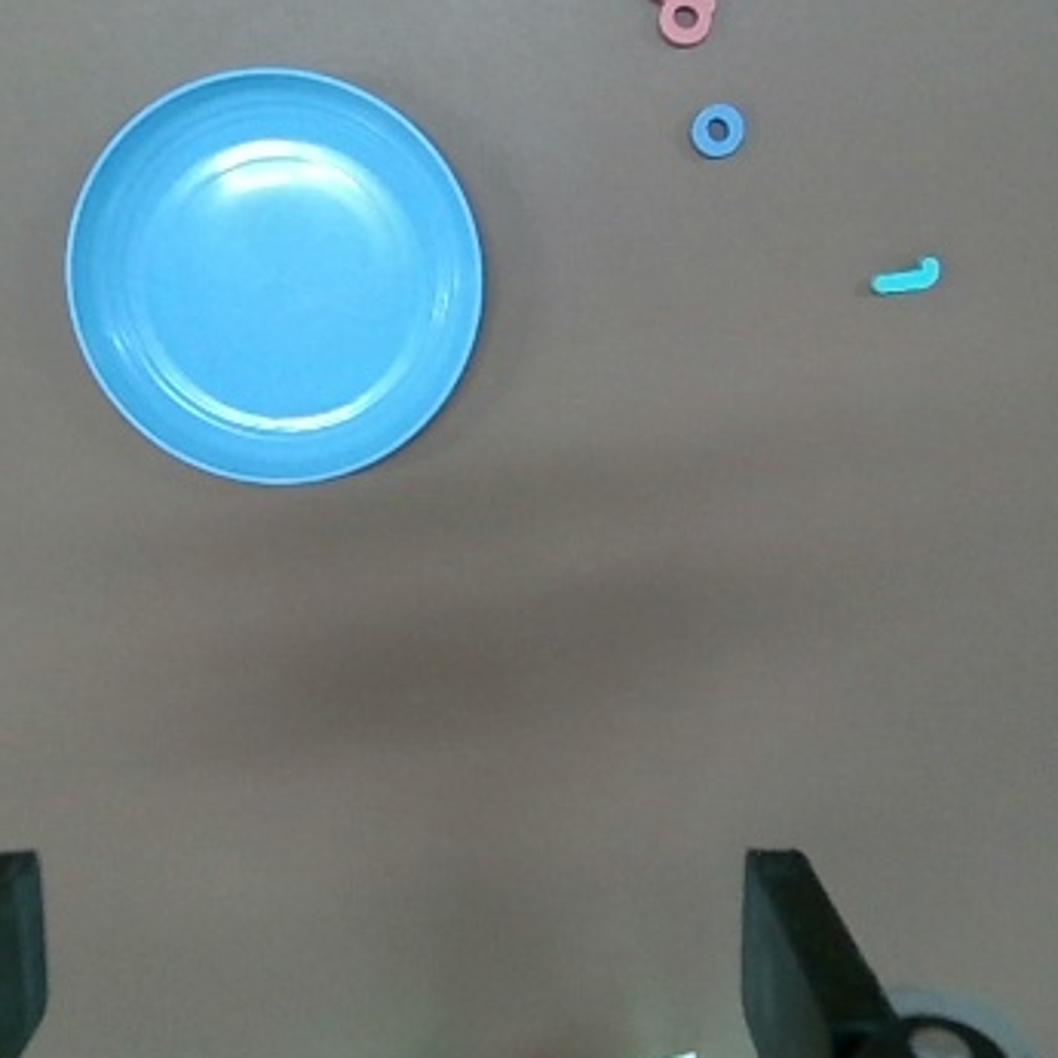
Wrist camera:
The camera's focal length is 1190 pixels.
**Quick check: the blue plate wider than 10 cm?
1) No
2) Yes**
2)

